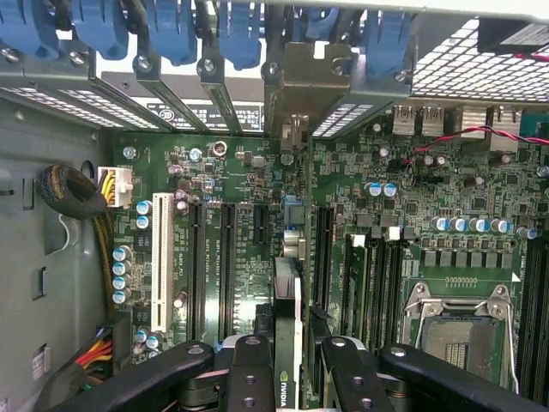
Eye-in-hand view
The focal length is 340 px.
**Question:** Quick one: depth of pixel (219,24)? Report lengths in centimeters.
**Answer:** 9.3 cm

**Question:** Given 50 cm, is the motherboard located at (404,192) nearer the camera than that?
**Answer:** Yep

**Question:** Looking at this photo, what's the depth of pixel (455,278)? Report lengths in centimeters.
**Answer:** 22.5 cm

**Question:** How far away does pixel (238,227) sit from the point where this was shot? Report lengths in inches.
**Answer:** 8.6 in

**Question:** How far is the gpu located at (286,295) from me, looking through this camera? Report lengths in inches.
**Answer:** 4.8 in

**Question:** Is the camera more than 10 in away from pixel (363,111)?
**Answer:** Nope

